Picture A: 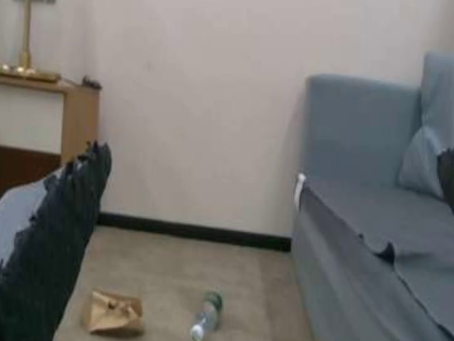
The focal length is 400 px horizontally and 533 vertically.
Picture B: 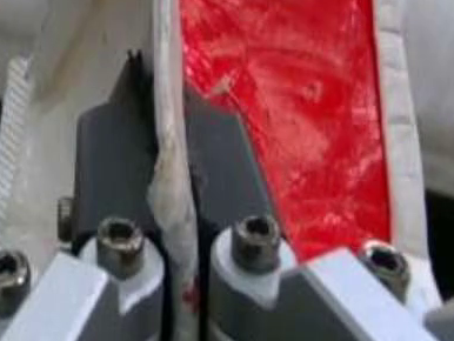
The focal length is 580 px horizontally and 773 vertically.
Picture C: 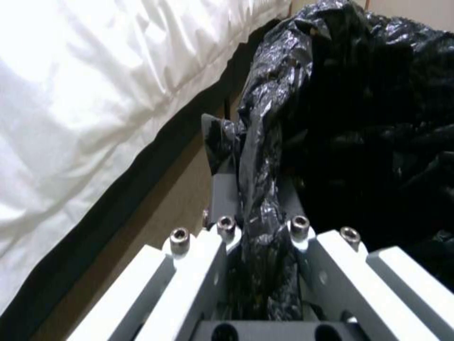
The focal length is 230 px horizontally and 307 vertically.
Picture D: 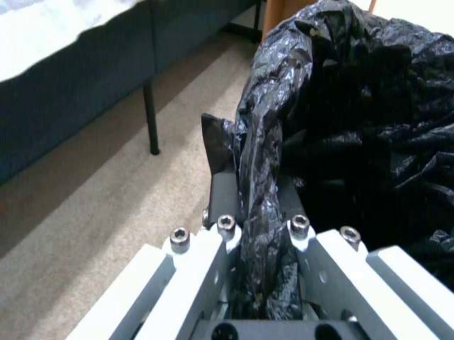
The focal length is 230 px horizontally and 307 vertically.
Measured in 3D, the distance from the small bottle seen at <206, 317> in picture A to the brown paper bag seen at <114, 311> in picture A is twenty-four centimetres.
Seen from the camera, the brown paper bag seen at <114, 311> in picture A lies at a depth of one hundred two centimetres.
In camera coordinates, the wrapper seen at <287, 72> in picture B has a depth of sixteen centimetres.
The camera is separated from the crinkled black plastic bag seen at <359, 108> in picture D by seventeen centimetres.
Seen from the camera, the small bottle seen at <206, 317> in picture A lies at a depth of one hundred eight centimetres.
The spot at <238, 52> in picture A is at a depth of one hundred sixty-four centimetres.
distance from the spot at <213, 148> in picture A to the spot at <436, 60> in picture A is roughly ninety centimetres
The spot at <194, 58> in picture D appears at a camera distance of one hundred ten centimetres.
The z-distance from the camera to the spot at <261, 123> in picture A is one hundred sixty-seven centimetres.
